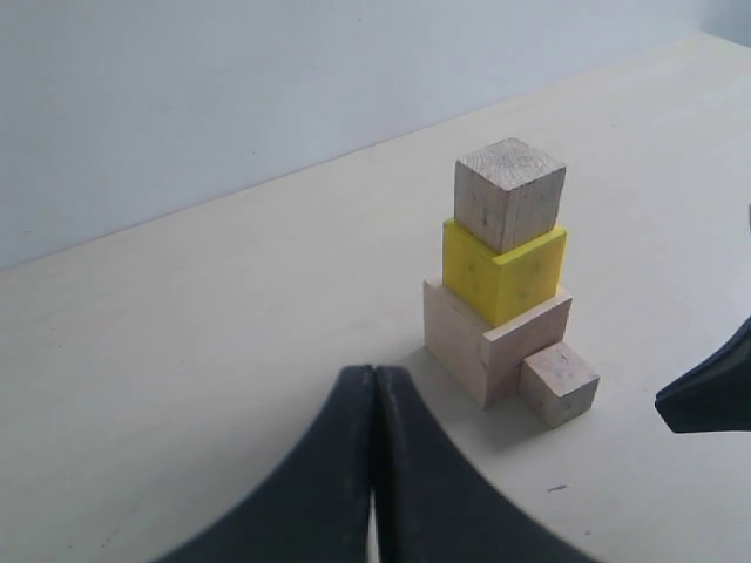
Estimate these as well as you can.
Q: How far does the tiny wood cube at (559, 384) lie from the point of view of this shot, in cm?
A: 39.0
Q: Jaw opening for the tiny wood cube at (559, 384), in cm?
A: 5.4
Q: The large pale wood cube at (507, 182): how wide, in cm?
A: 6.2
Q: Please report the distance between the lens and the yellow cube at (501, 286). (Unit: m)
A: 0.353
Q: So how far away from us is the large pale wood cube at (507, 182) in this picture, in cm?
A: 32.2
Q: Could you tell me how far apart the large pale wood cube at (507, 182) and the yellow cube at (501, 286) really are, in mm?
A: 68
